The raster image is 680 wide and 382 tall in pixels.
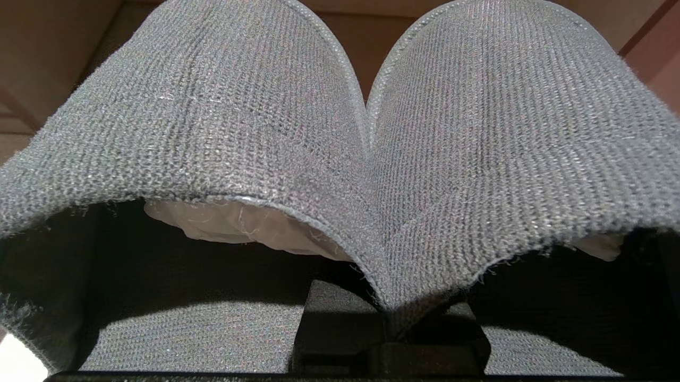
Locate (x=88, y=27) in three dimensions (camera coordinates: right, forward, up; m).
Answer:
(-0.677, 0.904, 0.435)

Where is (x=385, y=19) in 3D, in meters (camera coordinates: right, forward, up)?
(0.128, 1.014, 0.507)

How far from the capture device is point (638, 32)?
55.8 centimetres

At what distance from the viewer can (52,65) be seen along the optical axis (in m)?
0.792

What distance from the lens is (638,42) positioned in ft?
1.873

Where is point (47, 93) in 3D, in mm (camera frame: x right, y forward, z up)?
(-681, 782, 225)

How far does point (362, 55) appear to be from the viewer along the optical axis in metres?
0.946

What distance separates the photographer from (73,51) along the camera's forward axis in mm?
853

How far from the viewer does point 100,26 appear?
3.112ft

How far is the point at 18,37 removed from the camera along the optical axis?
707 millimetres

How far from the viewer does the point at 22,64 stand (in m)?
0.718

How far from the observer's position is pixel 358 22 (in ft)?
3.295
